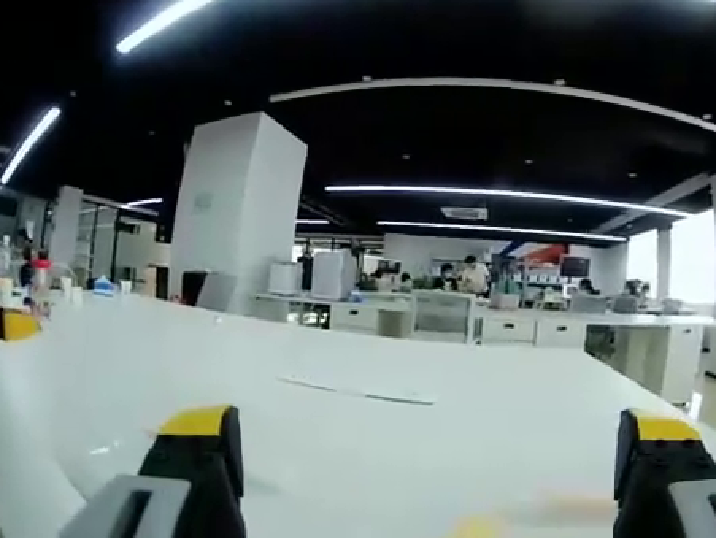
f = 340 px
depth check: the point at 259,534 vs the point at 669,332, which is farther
point at 669,332
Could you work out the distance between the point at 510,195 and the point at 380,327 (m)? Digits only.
3.53
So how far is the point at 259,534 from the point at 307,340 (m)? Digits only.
0.85
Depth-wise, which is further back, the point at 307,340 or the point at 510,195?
point at 510,195
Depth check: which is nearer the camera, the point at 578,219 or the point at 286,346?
point at 286,346
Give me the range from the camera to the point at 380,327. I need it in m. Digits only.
2.72
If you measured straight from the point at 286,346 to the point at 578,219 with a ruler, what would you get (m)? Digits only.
5.56
